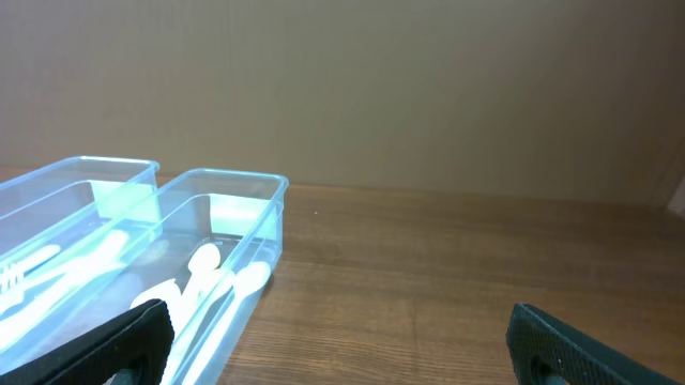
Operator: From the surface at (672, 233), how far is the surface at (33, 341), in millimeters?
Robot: 817
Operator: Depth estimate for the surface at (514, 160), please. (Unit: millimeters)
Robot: 597
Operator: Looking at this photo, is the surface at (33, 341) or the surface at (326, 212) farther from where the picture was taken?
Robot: surface at (326, 212)
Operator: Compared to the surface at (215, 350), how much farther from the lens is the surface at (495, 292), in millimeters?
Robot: 102
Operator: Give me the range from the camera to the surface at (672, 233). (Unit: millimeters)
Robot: 527
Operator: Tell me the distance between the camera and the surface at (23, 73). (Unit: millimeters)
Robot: 597
